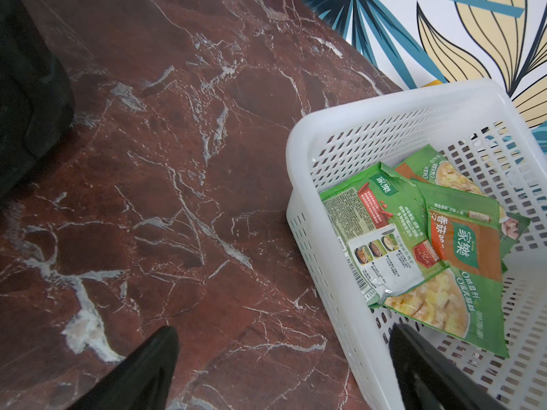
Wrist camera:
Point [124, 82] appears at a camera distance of 22.0 centimetres.
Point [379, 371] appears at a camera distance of 11.6 centimetres.
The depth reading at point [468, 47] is 33.5 centimetres.
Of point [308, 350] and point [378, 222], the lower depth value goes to point [308, 350].
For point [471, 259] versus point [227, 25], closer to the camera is point [471, 259].
